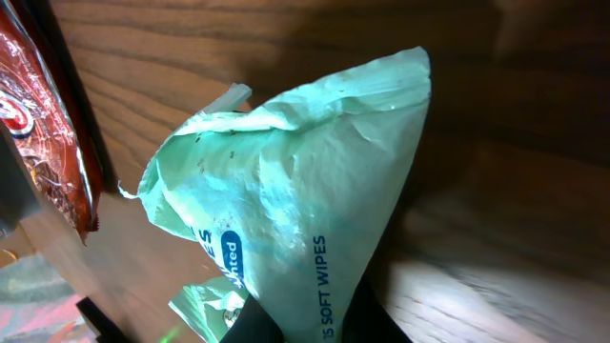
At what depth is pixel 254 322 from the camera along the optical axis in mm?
61

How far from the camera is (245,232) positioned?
0.072 metres

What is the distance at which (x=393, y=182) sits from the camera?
6.6cm

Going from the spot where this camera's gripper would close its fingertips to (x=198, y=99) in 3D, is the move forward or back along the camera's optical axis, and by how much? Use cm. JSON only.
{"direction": "forward", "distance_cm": 2.1}

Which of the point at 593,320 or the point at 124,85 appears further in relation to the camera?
the point at 124,85

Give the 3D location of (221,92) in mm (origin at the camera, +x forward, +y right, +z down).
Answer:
(107, -28, -27)

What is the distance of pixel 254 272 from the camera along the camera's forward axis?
7.0 centimetres

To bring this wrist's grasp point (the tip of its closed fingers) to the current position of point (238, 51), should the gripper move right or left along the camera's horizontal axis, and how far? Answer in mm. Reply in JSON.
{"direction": "left", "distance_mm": 19}

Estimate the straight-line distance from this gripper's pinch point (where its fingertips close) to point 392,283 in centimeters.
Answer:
2.8

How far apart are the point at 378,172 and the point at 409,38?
2.9 cm

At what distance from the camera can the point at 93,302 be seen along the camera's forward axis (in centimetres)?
54.1

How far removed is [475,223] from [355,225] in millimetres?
30

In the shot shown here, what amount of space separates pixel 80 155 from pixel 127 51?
0.088 meters

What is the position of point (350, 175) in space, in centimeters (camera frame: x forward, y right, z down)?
(6.5, 1.0, 0.1)

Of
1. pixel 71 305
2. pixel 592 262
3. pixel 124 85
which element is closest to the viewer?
pixel 592 262

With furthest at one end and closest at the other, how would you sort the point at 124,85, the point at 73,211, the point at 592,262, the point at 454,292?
the point at 73,211 → the point at 124,85 → the point at 454,292 → the point at 592,262

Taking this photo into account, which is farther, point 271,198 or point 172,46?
point 172,46

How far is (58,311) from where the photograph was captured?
0.898 m

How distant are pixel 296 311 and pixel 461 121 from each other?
5.3cm

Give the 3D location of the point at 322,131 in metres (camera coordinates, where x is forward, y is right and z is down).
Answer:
(0.068, 0.004, -0.008)

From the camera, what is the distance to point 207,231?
7.7 cm

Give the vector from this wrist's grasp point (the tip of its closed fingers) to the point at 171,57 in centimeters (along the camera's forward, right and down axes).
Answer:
(2.1, -4.9, -7.7)

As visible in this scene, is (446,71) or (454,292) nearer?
(446,71)

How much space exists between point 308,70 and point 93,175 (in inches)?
7.06

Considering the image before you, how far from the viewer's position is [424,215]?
8.0 centimetres

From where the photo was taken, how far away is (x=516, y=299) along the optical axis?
0.244 ft

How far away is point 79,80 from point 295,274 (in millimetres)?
182
